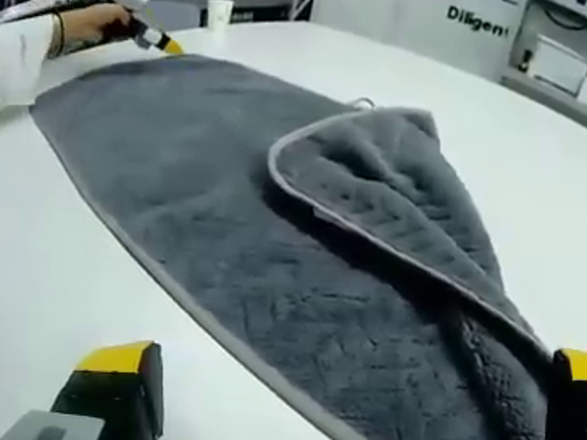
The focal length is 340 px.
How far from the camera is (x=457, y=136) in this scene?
16.93 inches

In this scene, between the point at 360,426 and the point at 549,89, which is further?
the point at 549,89

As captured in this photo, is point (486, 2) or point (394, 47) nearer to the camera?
point (394, 47)

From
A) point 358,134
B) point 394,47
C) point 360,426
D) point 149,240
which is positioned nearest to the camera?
point 360,426

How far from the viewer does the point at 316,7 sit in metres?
2.47

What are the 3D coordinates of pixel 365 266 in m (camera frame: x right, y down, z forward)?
(0.045, 0.030, 0.211)

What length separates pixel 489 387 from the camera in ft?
0.45

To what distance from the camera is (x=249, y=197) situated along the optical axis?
0.842ft

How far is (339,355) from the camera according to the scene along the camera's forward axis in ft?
0.54

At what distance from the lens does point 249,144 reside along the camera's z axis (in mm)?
321

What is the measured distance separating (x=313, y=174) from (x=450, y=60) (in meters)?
2.60

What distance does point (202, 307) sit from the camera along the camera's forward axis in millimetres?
179

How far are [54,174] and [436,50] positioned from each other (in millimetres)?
2724

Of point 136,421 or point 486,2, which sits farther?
point 486,2

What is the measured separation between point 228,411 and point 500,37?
2.74m

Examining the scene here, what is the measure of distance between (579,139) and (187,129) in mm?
833

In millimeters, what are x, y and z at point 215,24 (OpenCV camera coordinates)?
(-228, -511, 787)

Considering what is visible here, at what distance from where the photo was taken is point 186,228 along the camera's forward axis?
0.735 feet

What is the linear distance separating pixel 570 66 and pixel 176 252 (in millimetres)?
2349

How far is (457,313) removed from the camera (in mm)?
170

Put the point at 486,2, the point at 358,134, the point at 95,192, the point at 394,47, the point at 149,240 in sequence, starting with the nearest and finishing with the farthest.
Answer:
1. the point at 149,240
2. the point at 95,192
3. the point at 358,134
4. the point at 394,47
5. the point at 486,2

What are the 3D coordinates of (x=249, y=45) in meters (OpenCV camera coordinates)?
(-0.111, -0.386, 0.690)
